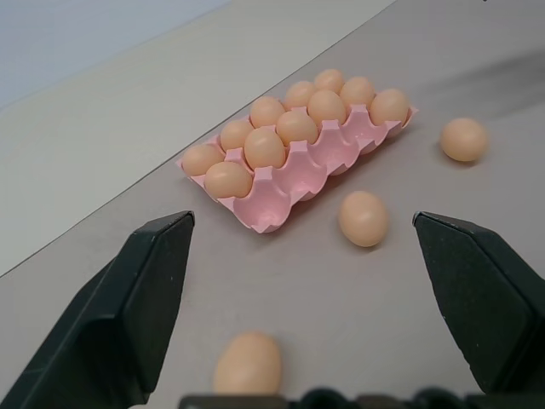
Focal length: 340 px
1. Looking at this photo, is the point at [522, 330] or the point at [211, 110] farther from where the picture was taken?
the point at [211, 110]
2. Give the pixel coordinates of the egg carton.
[281, 192]
